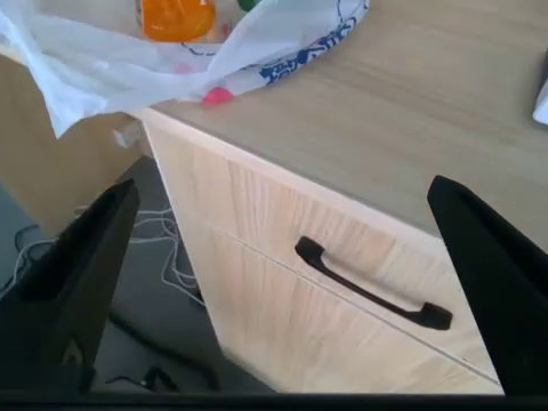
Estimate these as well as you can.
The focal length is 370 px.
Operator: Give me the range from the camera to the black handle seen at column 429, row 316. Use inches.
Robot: 12.3 in.
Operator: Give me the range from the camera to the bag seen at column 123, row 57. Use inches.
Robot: 10.5 in.
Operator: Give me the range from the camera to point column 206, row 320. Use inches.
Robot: 46.0 in.
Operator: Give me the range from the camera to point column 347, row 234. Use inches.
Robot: 11.7 in.
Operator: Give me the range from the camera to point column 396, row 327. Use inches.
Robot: 15.6 in.
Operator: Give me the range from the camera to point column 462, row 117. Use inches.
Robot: 12.1 in.
